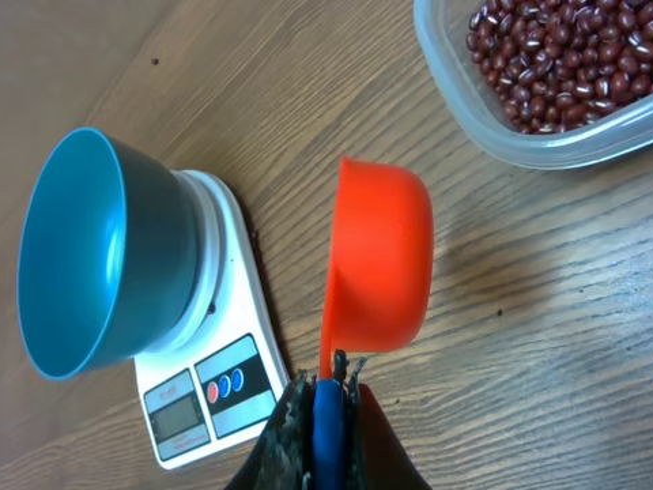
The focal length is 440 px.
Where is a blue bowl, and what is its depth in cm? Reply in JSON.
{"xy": [108, 251], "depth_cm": 37.3}
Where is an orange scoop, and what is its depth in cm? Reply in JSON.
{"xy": [380, 270], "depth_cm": 12.6}
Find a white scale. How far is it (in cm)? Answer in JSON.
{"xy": [211, 369], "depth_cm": 31.4}
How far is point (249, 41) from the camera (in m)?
0.374
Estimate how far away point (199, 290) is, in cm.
30.4
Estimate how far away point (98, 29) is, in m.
0.473
